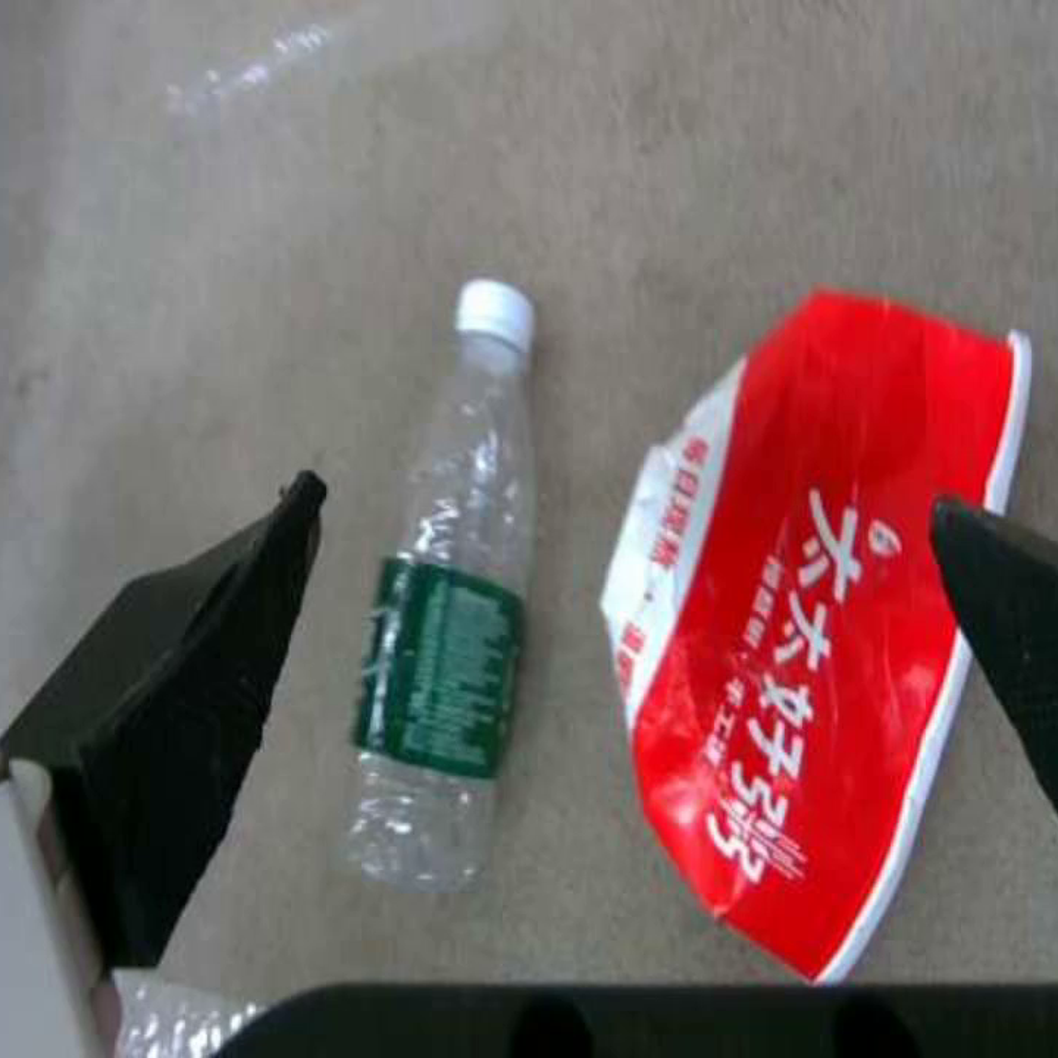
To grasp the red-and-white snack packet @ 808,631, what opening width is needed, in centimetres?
Approx. 10.2cm.
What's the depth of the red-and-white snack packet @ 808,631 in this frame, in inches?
Approx. 8.2in.
